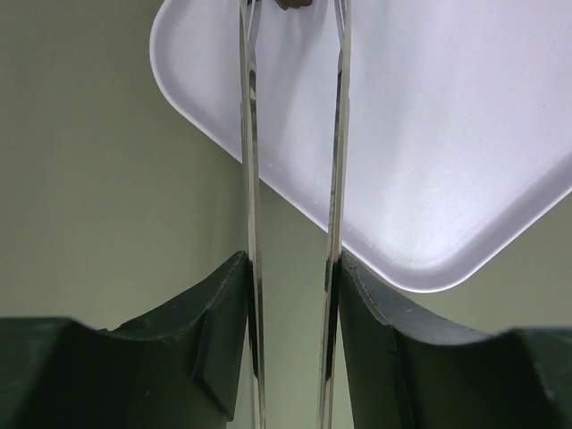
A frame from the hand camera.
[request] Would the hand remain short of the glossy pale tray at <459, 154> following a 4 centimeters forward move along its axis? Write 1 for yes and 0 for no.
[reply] 1
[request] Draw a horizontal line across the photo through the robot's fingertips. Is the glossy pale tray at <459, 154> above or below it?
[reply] In the photo, the glossy pale tray at <459, 154> is above the robot's fingertips.
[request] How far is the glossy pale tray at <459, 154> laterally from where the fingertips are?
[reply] Maybe 9.2 centimeters to the right.
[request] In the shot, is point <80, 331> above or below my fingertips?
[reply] In the shot, point <80, 331> is below the fingertips.
